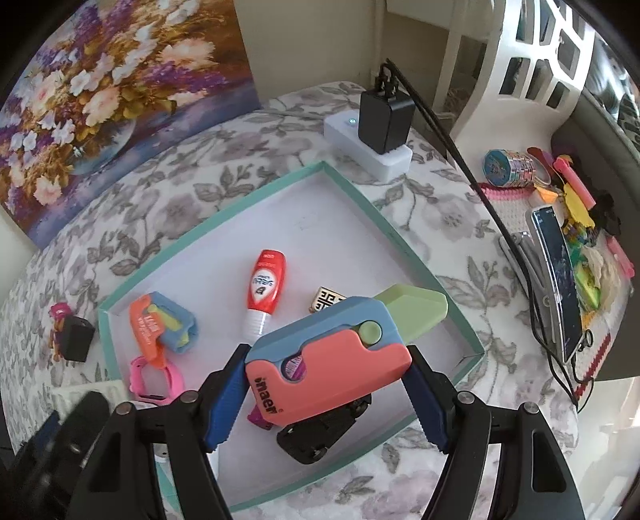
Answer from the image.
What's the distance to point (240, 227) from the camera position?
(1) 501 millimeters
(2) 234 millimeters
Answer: 2
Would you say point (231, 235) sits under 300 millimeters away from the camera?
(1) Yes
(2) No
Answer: 1
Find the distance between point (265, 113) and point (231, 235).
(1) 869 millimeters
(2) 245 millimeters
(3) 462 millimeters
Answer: 2
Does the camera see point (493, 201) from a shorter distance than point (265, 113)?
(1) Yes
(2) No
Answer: 1
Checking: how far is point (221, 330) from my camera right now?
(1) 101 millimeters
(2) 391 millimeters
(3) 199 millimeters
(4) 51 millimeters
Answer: 3
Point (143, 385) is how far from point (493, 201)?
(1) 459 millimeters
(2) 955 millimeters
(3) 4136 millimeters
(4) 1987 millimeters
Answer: 1
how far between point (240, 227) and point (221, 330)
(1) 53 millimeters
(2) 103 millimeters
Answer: 2
